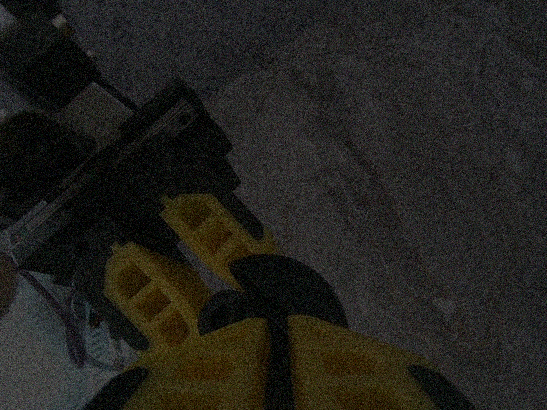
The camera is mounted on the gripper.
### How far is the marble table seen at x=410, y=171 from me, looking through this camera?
Estimated at 40.2 cm.

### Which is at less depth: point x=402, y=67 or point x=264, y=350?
Point x=264, y=350 is nearer.

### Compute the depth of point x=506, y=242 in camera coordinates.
Roughly 32.4 cm.

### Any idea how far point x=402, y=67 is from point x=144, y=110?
approx 45.6 cm

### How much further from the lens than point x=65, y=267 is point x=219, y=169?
by 4.0 cm

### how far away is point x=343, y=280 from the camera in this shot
About 37.0 cm.

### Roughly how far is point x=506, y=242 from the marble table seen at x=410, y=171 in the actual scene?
Estimated: 12.6 cm.

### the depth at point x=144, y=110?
About 13.7 cm.

